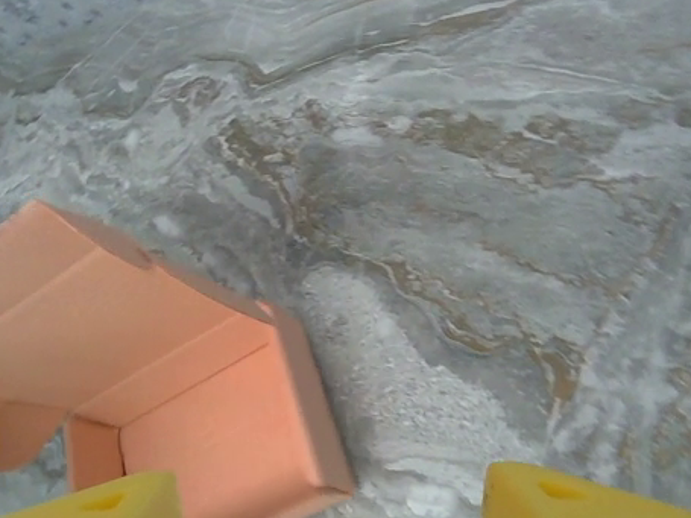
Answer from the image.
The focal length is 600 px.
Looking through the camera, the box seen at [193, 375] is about 34.7 cm away.
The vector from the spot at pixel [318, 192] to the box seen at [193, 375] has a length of 14.1 cm.
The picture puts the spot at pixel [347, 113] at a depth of 40.7 cm.
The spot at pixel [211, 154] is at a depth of 45.0 cm.
